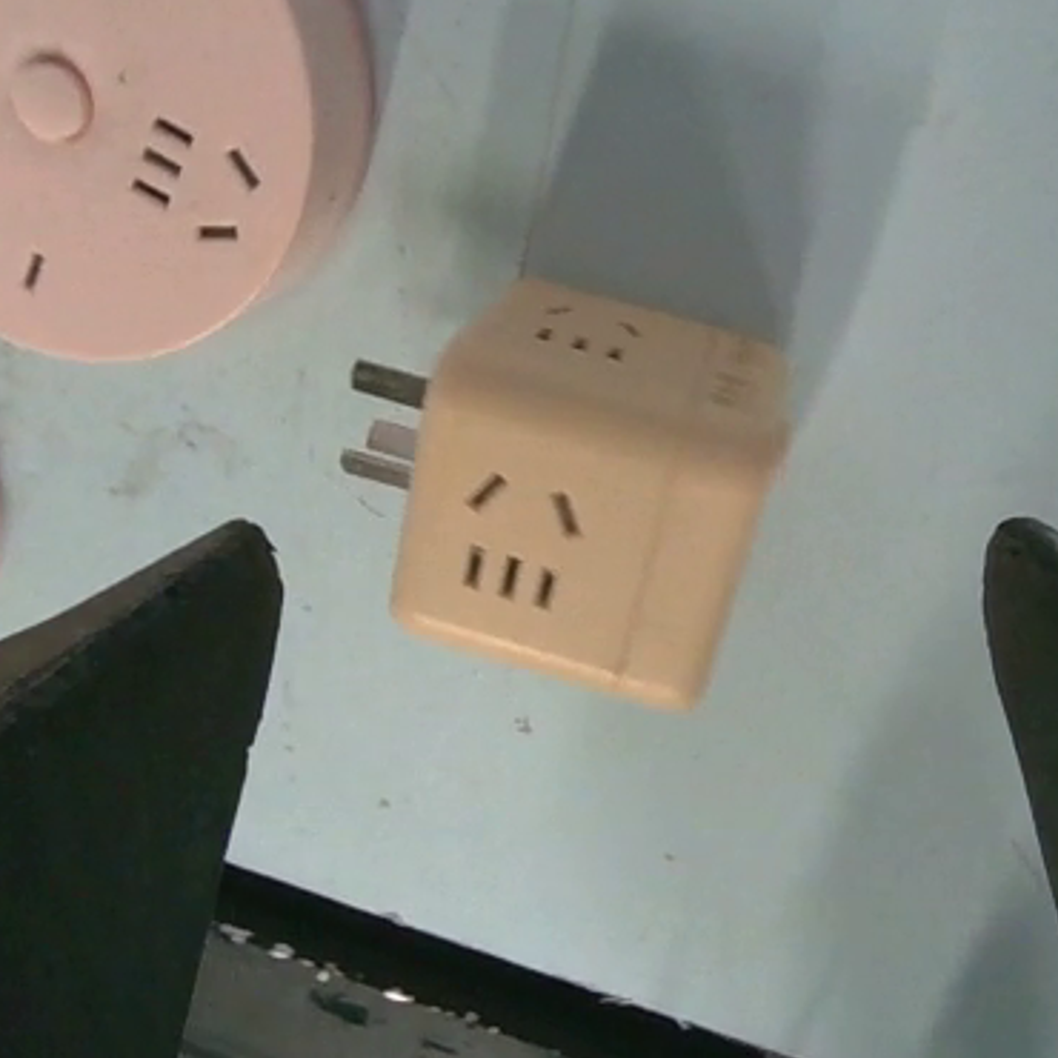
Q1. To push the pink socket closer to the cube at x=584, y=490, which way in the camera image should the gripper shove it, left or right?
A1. Right

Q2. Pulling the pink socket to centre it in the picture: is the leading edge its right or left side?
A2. Right

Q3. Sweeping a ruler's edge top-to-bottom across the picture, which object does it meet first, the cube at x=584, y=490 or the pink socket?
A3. The pink socket

